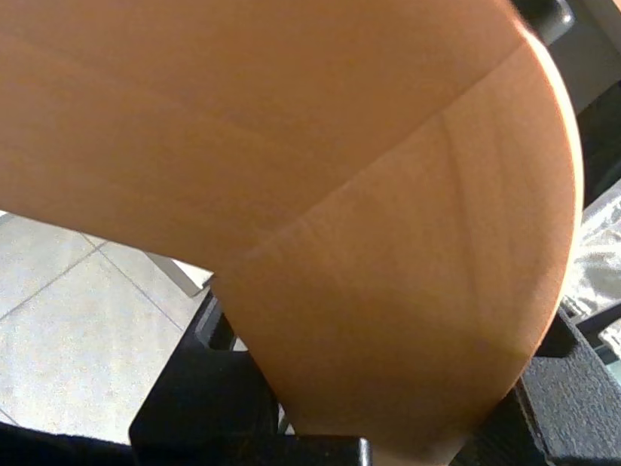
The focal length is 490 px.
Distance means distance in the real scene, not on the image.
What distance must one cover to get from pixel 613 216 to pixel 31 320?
1.525 meters

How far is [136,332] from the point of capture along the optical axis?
1735 millimetres

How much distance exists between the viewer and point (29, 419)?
52.34 inches

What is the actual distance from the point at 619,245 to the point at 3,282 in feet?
5.250

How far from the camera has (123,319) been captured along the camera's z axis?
1.728 meters

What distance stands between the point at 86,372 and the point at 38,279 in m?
0.337

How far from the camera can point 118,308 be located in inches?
68.67

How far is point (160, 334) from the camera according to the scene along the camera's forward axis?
1.808 meters

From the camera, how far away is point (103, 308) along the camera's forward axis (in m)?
1.698

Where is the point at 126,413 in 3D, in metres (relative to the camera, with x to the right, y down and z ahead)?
(-0.552, 0.544, 1.519)

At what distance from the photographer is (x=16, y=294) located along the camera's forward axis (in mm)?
1511

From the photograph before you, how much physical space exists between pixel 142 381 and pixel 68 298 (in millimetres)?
360

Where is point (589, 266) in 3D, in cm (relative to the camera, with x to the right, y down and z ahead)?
(48.0, 5.7, 83.0)

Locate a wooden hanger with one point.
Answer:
(264,139)

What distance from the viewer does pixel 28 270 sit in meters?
1.586
